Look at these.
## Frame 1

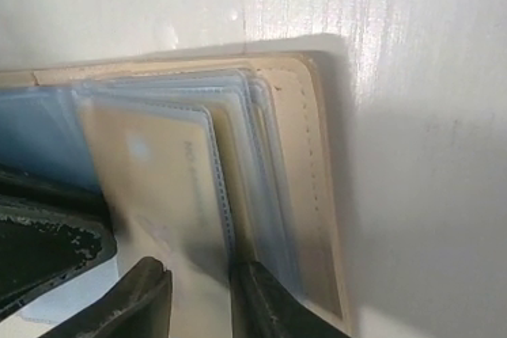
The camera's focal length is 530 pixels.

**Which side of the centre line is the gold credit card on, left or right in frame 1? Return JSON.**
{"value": "left"}

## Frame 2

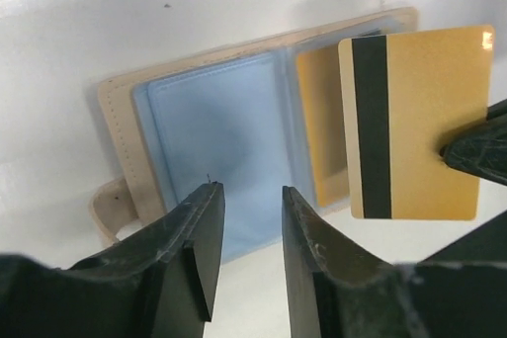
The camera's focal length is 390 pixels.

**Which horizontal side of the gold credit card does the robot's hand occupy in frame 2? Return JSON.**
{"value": "left"}

